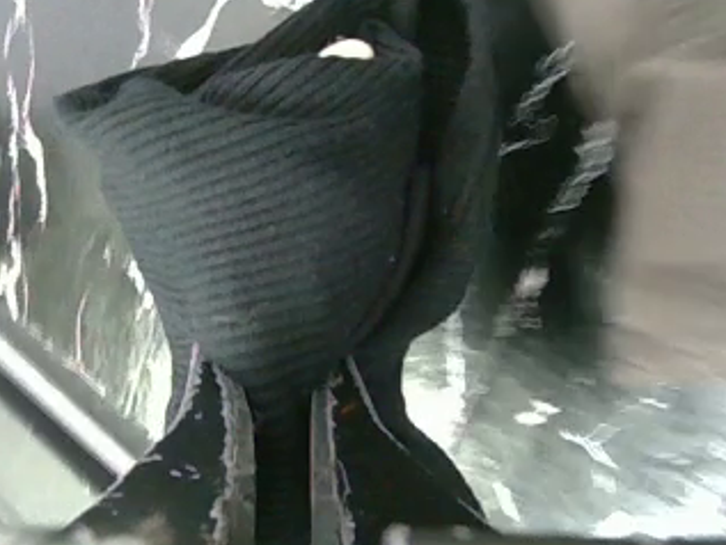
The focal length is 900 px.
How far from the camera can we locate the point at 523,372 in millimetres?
195

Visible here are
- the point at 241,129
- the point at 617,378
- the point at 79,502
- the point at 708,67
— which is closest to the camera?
the point at 241,129

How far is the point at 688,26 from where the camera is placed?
0.490 feet

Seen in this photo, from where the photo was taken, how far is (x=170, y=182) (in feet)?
0.385

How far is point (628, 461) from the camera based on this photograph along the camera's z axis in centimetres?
18.7

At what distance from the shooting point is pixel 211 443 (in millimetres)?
100

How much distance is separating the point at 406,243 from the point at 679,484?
8.9cm

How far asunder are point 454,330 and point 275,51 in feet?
0.293

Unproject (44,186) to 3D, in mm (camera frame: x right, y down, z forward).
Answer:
(-100, -27, 276)

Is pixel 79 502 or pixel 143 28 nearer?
pixel 143 28

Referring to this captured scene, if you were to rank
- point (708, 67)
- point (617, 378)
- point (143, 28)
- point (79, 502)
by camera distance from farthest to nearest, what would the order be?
point (79, 502) > point (143, 28) > point (617, 378) > point (708, 67)

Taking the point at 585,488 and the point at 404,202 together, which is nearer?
the point at 404,202

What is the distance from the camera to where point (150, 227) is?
0.122m

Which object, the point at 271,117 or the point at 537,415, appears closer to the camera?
the point at 271,117

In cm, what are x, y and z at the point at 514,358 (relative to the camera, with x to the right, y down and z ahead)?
(3.2, 1.8, 19.6)

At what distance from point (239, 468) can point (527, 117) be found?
106 mm

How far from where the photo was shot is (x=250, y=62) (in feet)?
0.401

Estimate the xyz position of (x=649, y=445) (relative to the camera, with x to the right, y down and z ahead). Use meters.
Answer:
(0.057, 0.034, 0.184)

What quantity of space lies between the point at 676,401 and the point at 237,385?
0.096 metres

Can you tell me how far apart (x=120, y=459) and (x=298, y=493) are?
0.192m

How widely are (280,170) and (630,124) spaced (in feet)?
0.236

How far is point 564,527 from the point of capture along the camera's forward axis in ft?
0.662

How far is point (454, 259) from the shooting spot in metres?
0.138
